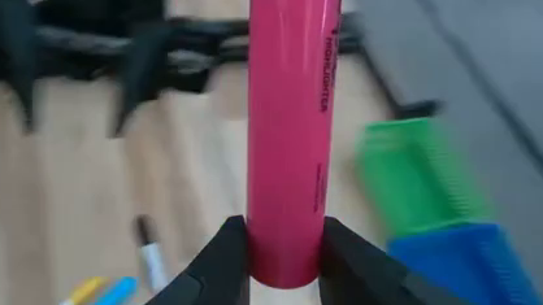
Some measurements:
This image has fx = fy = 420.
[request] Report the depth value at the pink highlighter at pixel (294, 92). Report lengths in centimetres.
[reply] 8.2
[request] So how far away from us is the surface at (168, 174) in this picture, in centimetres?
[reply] 51.3
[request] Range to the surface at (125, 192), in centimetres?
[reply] 48.5
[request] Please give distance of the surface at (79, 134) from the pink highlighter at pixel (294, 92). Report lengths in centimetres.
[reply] 49.3
